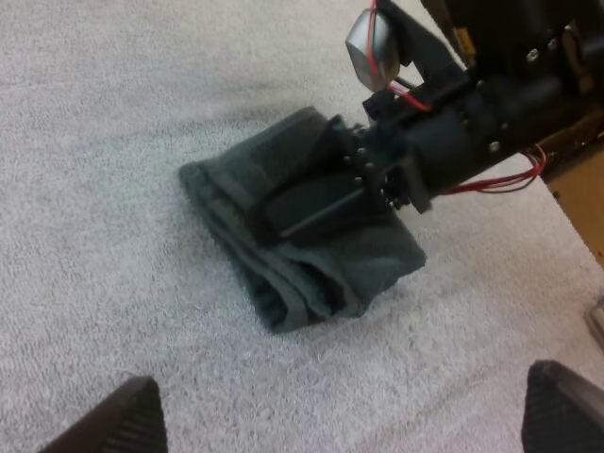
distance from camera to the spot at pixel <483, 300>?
Approximately 0.515 m.
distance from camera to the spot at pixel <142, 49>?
Approximately 0.459 m.
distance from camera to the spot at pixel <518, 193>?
Approximately 0.611 m.
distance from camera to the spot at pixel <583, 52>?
Approximately 0.294 m.
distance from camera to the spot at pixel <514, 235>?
Approximately 0.577 m.
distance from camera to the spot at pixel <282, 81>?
Approximately 0.519 m.
